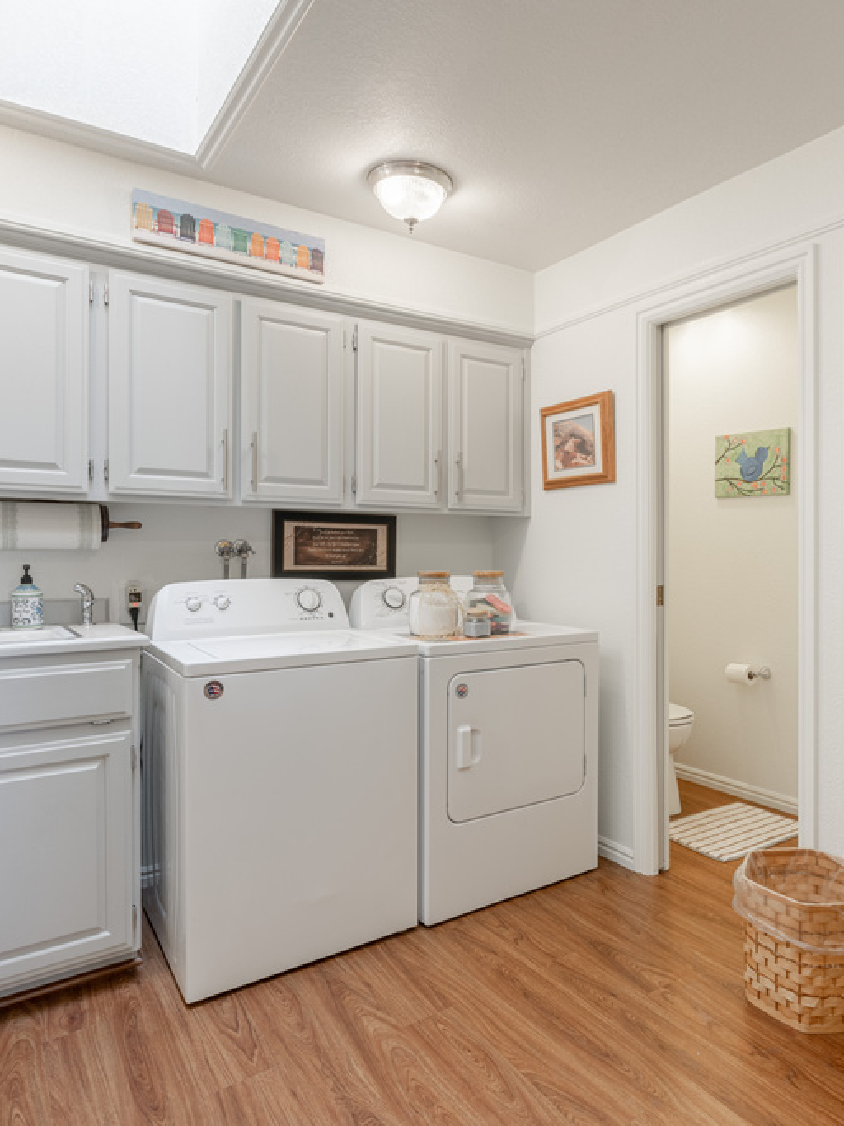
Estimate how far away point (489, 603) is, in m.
2.717
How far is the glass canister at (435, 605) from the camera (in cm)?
262.7
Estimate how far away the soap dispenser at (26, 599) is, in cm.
239.5
